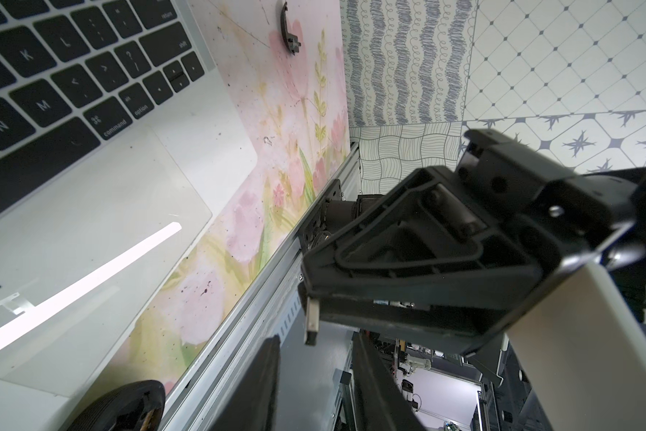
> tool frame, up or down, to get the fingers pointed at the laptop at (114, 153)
Move the gripper up.
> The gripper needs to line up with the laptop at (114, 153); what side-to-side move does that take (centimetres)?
About 12.4 cm to the left.
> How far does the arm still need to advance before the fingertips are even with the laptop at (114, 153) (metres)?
0.087 m along the approach axis.
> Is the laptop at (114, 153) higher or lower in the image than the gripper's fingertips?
The laptop at (114, 153) is higher in the image.
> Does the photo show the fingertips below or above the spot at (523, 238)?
In the photo, the fingertips are below the spot at (523, 238).
